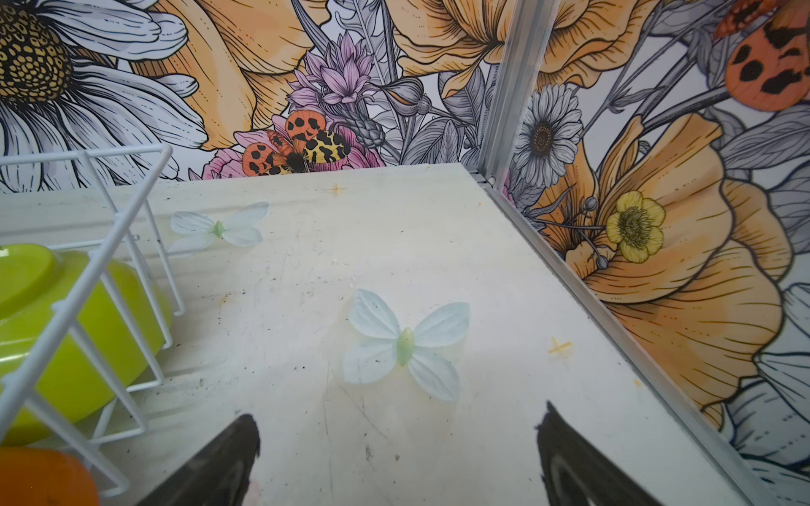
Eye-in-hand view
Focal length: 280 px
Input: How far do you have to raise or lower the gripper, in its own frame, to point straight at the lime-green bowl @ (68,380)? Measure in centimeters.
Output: down 2.4
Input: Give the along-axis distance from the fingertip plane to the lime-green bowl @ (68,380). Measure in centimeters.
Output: 4.5
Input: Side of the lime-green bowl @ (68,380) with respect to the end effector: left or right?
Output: left
